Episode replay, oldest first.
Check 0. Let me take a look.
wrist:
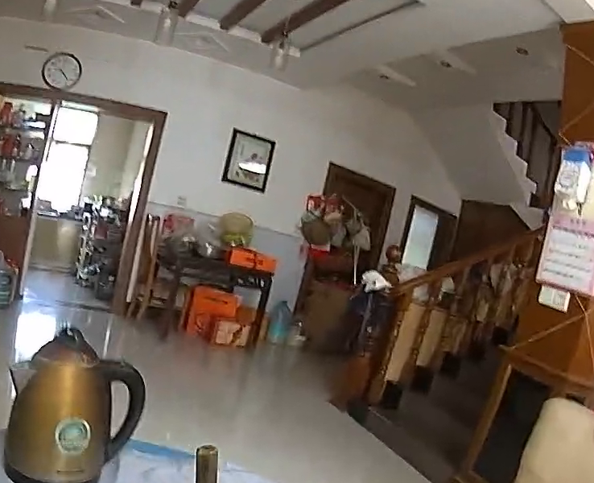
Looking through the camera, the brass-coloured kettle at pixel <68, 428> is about 1.9 ft away.
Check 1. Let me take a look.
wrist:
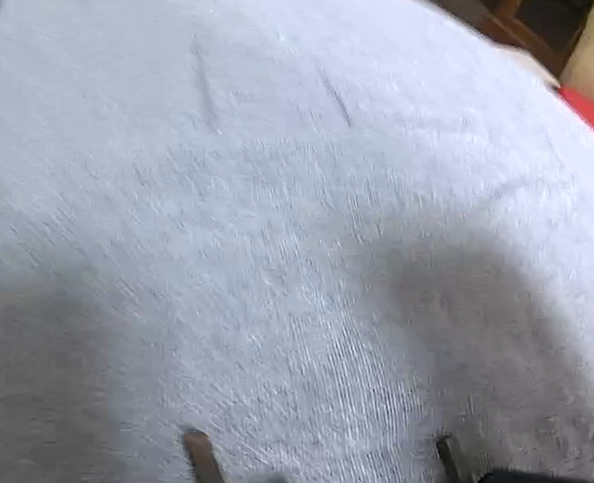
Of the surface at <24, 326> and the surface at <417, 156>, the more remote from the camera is the surface at <417, 156>.
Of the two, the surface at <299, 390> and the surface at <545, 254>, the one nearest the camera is the surface at <299, 390>.
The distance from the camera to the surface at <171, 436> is 0.4 ft.
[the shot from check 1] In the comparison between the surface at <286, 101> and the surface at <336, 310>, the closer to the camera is the surface at <336, 310>.
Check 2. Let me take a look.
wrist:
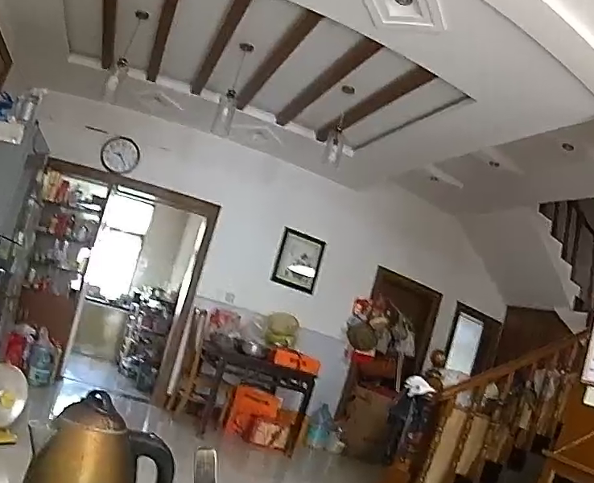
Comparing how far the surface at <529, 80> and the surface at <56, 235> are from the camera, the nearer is the surface at <529, 80>.
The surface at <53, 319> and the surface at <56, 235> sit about 2.7 ft from each other.
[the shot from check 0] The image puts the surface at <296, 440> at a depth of 8.6 ft.
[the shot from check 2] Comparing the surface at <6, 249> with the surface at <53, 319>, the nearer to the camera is the surface at <6, 249>.
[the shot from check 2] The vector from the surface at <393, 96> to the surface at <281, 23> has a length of 3.1 ft.
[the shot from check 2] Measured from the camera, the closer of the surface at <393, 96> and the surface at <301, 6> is the surface at <301, 6>.
